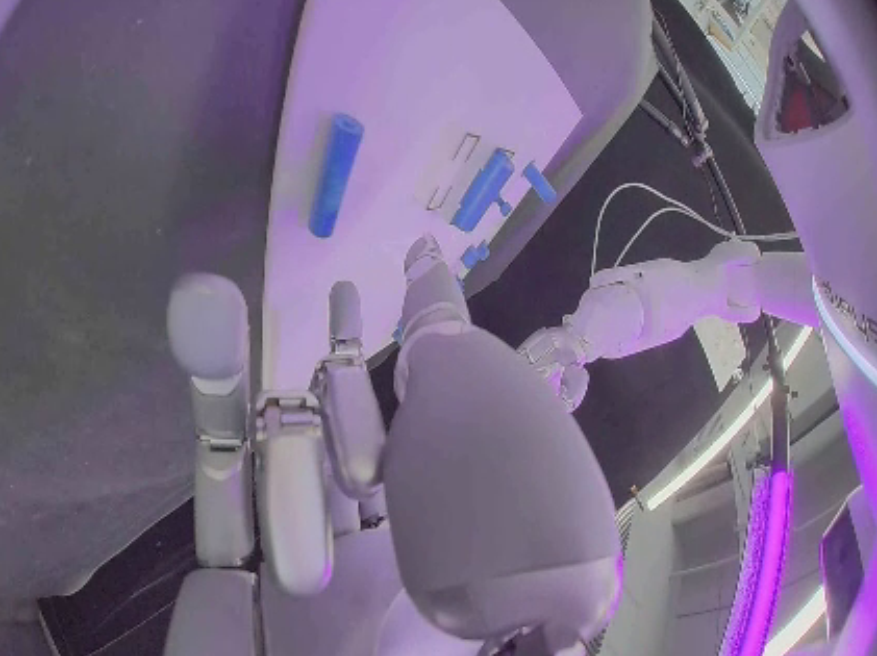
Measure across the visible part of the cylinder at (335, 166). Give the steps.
Actual span ≈ 4.9 cm
Edges: (316, 236), (350, 116)
Span in pixels = sqrt((350 - 316)^2 + (236 - 116)^2) = 125 px
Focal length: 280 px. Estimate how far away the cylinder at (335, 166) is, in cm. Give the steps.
Depth = focal length * actual span / span in pixels = 280 * 4.9 / 125 = 11.0 cm
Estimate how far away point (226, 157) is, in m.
0.084
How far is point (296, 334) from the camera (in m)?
0.221
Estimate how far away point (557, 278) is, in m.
0.786
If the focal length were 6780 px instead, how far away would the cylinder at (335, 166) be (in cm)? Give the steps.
Depth = focal length * actual span / span in pixels = 6780 * 4.9 / 125 = 265.8 cm
